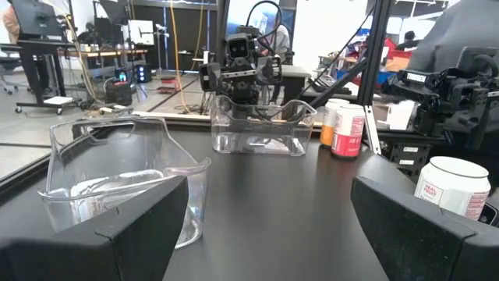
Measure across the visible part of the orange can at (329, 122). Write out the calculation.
Physical size ≈ 12.5 cm
Edge pixels: (321, 142), (339, 99)
Apparent size = sqrt((339 - 321)^2 + (142 - 99)^2) = 47 px
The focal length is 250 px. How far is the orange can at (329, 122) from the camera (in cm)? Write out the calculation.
Distance = focal length * physical size / apparent size = 250 * 12.5 / 47 = 66.5 cm
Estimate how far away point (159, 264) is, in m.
0.08
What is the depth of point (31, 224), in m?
0.34
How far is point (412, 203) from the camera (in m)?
0.08
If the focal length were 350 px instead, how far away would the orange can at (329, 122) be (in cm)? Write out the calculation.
Distance = focal length * physical size / apparent size = 350 * 12.5 / 47 = 93.1 cm
